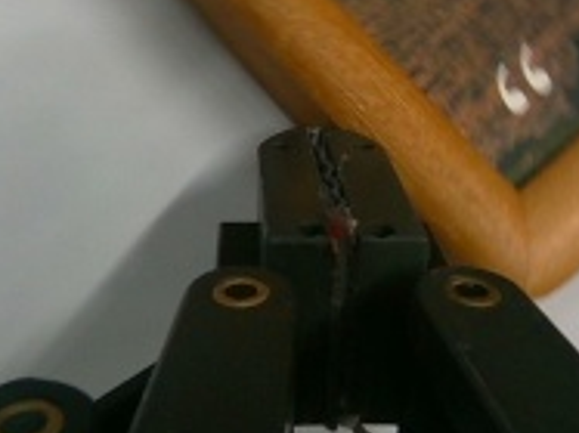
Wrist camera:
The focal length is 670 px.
(1) Estimate the camera's range to point (397, 125). Use mm.
Solution: approximately 94 mm
(2) which is deeper point (243, 332) or point (51, 20)
Solution: point (51, 20)
(3) Would point (32, 394) be more than 32 mm from the camera in this shot? Yes or no?
Solution: yes
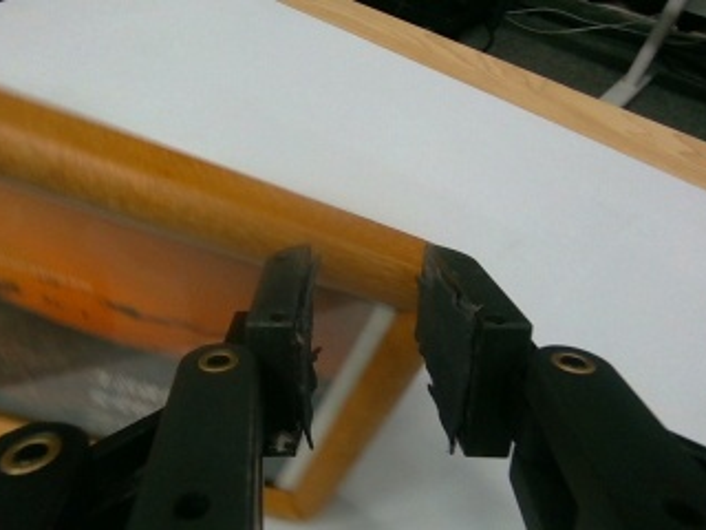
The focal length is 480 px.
(4) Estimate the camera's range to point (208, 73). Use mm.
Solution: approximately 380 mm
(5) which is deeper point (382, 202) or point (477, 299)
Solution: point (382, 202)
(6) Would point (486, 171) be more than 130 mm from the camera in this shot? Yes or no?
Solution: yes
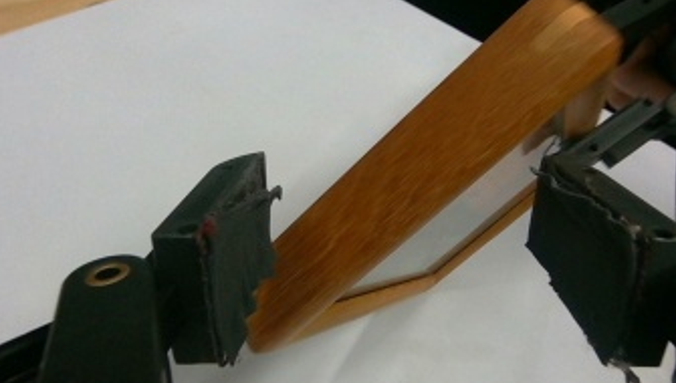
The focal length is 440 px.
(7) Estimate the camera's range to point (410, 35). Use mm.
Solution: approximately 456 mm
(8) which is deeper point (574, 81) or point (414, 341)
Solution: point (414, 341)
(9) Would point (35, 224) be more than 100 mm from the camera in this shot? Yes or no?
Solution: yes
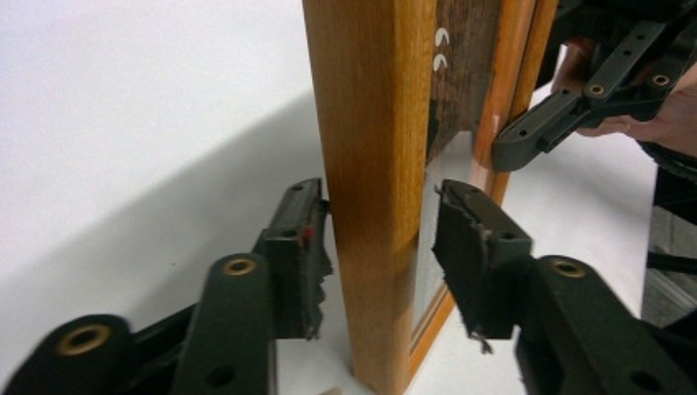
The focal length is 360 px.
(10) Estimate the camera's range to point (623, 157). Use mm.
Solution: approximately 341 mm
(11) which is deeper point (678, 112) or point (249, 267)
Solution: point (678, 112)
(12) Would point (323, 349) be more than 100 mm from the camera in this shot? Yes or no?
Solution: yes
